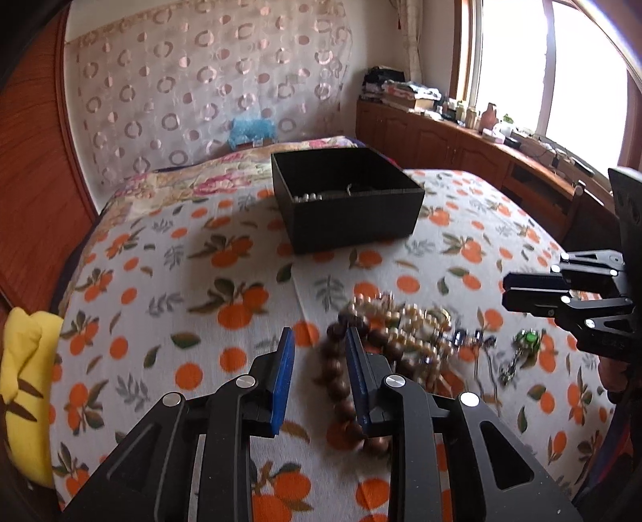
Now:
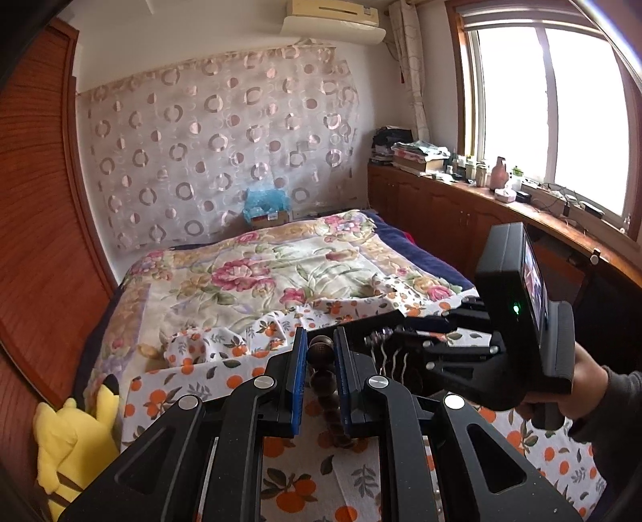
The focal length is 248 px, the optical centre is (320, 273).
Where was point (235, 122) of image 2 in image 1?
[225, 55]
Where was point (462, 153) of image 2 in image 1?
[454, 97]
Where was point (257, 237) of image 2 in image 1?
[240, 156]
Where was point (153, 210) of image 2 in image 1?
[139, 142]
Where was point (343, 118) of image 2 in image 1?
[335, 55]
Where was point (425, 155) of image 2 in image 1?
[415, 92]
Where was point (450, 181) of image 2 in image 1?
[439, 119]
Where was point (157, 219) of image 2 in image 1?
[141, 151]
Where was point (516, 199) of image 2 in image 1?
[504, 142]
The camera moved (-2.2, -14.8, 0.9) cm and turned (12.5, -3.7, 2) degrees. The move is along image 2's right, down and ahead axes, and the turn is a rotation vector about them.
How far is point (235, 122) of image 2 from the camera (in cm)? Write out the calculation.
In image 1: (225, 55)
Lens distortion: too large to triangulate
Estimated depth ≈ 153.2 cm
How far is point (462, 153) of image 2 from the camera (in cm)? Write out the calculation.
In image 1: (454, 97)
Lens distortion: too large to triangulate
Estimated depth ≈ 152.9 cm
